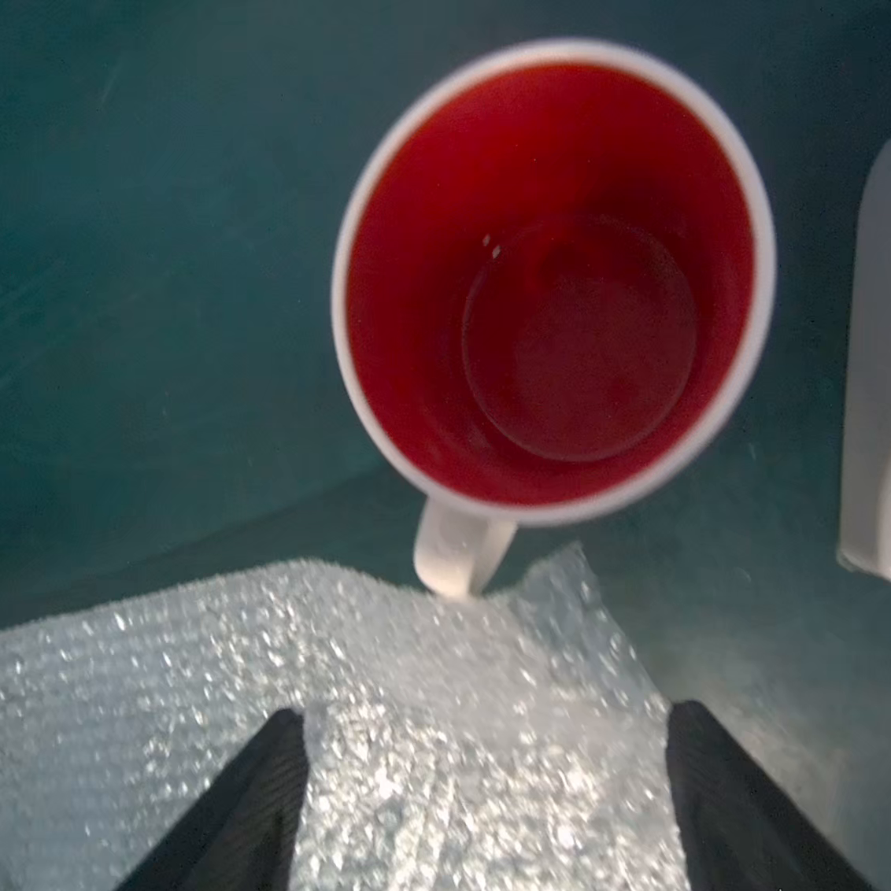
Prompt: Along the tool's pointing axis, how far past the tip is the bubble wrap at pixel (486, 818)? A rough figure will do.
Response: Approximately 2 in.

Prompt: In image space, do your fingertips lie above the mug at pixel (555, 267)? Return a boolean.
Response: False.

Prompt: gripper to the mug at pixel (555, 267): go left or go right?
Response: Right.

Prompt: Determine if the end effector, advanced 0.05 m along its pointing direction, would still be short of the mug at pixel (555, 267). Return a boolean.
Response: True

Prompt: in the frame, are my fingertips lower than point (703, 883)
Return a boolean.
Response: False.

